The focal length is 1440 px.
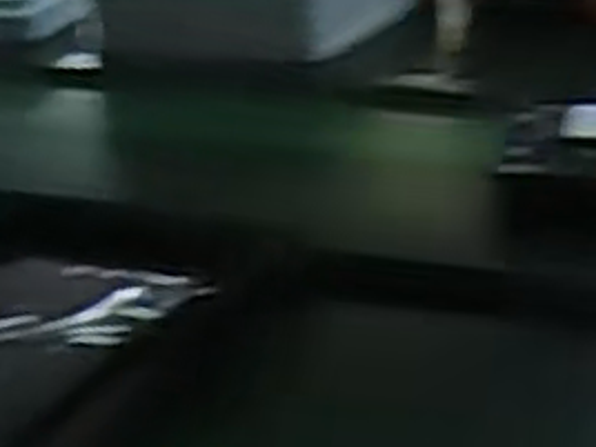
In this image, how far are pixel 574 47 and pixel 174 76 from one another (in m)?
0.402

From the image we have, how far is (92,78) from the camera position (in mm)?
1391

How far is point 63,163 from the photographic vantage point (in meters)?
1.466

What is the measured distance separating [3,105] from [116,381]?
82.3 centimetres

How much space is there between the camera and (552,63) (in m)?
1.488

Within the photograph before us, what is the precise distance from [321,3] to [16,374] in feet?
2.022

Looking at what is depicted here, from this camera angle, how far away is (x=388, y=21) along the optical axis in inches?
53.68

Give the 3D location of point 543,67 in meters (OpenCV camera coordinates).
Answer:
(0.247, -0.156, 1.493)

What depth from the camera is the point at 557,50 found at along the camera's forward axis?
1.479m

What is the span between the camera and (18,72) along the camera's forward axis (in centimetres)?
145.5

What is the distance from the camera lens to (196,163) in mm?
1394

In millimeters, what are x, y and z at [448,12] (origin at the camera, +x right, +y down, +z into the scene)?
(156, -220, 1544)

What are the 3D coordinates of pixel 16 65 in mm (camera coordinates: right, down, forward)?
(-284, -160, 1455)

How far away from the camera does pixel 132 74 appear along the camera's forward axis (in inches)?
53.59

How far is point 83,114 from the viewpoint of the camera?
1.445 meters
